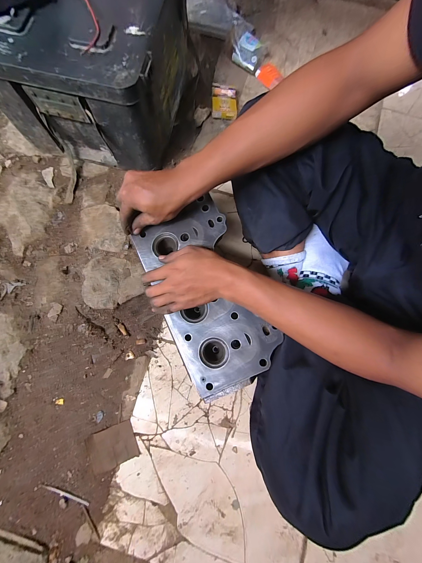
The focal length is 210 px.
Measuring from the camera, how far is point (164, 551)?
15.40 inches

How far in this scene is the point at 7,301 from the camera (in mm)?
478

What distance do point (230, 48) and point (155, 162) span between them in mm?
456

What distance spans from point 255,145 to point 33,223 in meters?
0.56

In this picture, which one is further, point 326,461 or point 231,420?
point 231,420

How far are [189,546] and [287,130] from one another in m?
0.74

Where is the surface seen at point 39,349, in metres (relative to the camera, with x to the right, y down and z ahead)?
(-0.388, 0.155, 0.459)

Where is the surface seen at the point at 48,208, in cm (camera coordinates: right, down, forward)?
(-42.4, -18.9, 54.4)

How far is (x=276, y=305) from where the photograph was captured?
12.24 inches

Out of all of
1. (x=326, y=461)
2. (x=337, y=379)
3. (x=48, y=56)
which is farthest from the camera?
(x=48, y=56)

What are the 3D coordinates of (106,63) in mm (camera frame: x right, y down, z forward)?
(-183, -376, 377)

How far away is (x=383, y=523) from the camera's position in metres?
0.24

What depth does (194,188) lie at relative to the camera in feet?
1.07

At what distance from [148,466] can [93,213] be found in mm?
593

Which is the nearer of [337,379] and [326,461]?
[326,461]

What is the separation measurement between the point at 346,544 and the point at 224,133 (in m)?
0.51

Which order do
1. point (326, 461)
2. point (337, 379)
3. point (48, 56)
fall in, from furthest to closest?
point (48, 56) → point (337, 379) → point (326, 461)

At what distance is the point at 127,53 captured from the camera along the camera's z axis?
1.252ft

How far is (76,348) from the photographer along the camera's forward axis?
468mm

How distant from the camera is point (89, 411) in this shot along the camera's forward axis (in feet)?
1.45

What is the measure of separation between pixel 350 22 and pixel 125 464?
4.625 feet

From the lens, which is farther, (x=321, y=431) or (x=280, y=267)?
(x=280, y=267)

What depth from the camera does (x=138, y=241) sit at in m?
0.41
